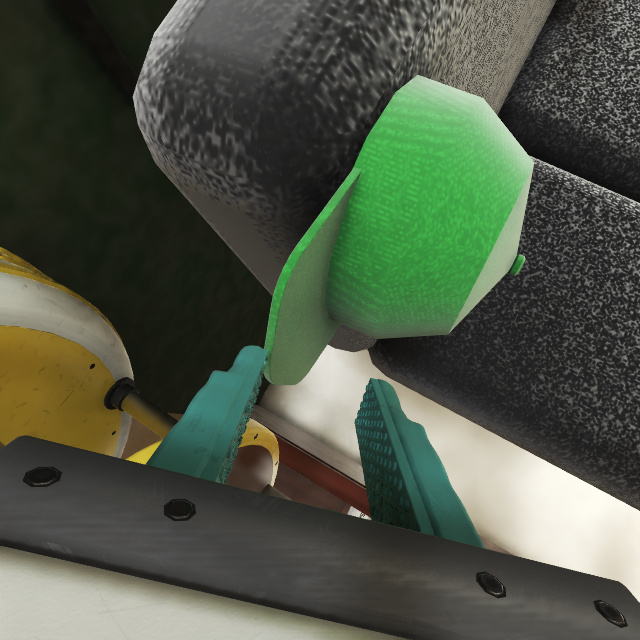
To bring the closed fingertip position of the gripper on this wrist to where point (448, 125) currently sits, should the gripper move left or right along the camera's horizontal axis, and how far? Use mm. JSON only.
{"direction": "right", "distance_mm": 69}

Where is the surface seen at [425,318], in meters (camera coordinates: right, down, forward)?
(0.062, -0.001, 0.241)

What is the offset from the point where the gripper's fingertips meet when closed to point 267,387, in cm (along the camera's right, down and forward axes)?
(-22.5, 26.3, 159.7)

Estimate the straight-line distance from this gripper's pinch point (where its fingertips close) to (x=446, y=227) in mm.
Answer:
105

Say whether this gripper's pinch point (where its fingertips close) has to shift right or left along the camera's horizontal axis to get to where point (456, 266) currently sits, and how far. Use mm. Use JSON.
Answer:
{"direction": "right", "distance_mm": 76}

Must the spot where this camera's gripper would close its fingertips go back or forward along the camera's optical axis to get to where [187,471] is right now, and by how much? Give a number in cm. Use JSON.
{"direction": "back", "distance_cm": 9.7}

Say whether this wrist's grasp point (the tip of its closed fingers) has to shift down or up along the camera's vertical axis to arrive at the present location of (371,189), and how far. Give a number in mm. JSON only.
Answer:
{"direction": "up", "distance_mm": 97}

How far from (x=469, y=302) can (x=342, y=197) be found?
0.098 m

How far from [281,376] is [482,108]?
186mm

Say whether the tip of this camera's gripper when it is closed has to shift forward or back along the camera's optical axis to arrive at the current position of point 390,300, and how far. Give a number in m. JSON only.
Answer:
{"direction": "forward", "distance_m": 0.047}

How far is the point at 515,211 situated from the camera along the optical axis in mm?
220

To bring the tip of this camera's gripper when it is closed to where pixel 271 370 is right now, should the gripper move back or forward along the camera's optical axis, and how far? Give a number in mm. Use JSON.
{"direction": "forward", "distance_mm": 39}

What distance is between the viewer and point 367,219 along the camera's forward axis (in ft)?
0.694

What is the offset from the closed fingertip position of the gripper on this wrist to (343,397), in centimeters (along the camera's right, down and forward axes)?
(10.3, 29.9, 155.6)

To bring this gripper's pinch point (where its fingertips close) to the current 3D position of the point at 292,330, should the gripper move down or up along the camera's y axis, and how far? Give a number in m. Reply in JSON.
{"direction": "up", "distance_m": 0.025}

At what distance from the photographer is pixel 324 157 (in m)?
0.218

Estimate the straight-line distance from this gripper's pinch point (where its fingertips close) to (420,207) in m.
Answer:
0.103

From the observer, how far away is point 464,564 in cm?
6.8

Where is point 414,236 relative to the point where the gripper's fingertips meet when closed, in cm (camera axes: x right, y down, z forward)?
(5.1, -7.2, 2.4)

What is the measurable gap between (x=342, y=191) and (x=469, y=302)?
99 mm
